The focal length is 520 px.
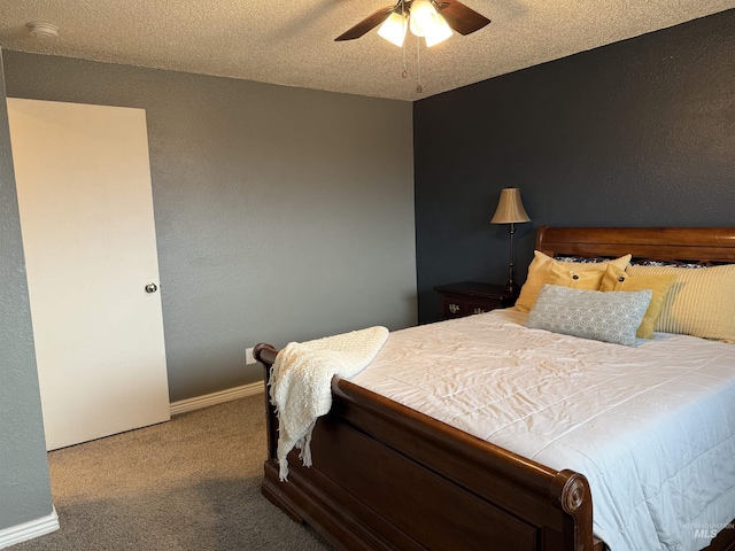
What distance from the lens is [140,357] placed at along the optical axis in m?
3.34

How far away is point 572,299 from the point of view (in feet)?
8.91

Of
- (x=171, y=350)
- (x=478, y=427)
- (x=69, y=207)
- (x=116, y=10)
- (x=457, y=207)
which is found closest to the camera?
(x=478, y=427)

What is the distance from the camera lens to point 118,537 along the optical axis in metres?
2.23

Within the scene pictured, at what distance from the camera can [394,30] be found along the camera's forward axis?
2252 millimetres

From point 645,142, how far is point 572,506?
262 centimetres

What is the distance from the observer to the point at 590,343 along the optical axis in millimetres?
2482

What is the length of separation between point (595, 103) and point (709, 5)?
79cm

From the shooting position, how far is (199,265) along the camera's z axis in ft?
11.9

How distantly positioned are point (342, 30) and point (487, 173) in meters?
1.74

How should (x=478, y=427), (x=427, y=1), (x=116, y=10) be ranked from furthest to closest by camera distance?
(x=116, y=10)
(x=427, y=1)
(x=478, y=427)

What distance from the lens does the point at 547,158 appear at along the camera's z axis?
3641 mm

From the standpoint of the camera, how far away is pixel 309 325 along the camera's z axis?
4176 millimetres

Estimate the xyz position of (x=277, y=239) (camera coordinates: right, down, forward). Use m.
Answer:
(-0.68, -0.27, 3.95)

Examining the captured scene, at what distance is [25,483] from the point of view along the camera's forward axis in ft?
7.34

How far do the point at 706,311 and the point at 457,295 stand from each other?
5.56 feet

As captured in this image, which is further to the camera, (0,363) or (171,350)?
(171,350)

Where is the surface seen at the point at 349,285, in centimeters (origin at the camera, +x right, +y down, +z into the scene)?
(-15, 8, 437)

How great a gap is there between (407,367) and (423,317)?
2668 millimetres

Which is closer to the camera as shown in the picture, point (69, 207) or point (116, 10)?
point (116, 10)

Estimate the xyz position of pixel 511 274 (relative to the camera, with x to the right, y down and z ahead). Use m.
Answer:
(1.08, 0.00, 3.89)

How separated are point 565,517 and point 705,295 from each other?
187 centimetres

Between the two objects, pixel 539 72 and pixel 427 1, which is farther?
pixel 539 72
